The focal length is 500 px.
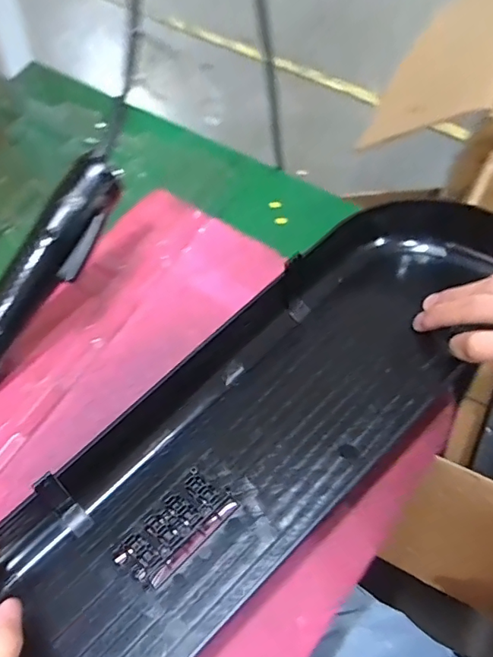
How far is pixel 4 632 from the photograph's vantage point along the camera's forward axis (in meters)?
0.219

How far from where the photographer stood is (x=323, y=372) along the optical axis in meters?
0.394

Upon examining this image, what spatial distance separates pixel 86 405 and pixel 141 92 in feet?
6.571

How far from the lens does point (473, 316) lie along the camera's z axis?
36.7 centimetres

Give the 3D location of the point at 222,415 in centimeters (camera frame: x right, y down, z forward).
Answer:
(-2.0, 6.6, 36.4)

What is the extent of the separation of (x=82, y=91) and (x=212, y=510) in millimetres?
475

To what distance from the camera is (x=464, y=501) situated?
643mm

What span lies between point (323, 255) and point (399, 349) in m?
0.099

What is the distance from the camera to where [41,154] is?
52.1 cm

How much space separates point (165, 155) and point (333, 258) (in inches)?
7.66

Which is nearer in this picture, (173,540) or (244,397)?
(173,540)

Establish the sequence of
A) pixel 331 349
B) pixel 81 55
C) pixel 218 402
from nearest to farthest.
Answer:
pixel 218 402
pixel 331 349
pixel 81 55

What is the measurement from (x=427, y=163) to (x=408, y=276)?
1.192 metres

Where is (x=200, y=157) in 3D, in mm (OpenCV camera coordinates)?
(-51, -153, 531)

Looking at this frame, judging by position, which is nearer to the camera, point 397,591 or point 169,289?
point 169,289

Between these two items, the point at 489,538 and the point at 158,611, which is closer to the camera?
the point at 158,611

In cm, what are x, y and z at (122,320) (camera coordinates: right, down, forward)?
(-10.5, -0.4, 41.4)

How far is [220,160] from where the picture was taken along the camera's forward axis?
1.758 ft

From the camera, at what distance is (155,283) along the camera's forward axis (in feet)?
1.443

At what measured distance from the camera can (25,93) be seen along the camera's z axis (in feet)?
1.908

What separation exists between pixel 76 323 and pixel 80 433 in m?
0.099

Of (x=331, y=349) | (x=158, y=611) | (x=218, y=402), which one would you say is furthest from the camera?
(x=331, y=349)

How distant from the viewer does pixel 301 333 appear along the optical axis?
0.419 m
